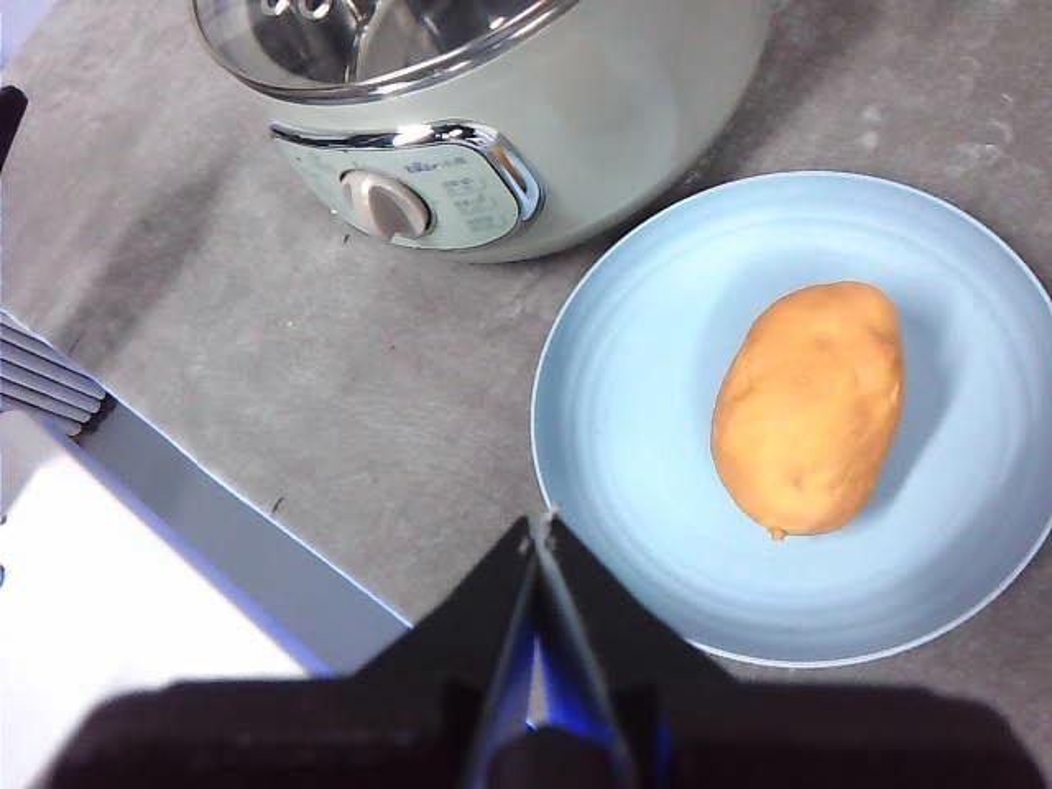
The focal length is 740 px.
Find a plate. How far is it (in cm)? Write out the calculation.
Position in the image: (658, 495)
Opposite edges: (791, 171), (791, 668)
Size in the image = 668 − 171 = 497 px
Physical size ≈ 20.0 cm
Distance from the camera = focal length × physical size ÷ size in the image = 740 × 20.0 ÷ 497 = 29.8 cm
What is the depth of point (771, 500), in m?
0.253
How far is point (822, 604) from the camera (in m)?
0.273
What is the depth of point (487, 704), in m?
0.079
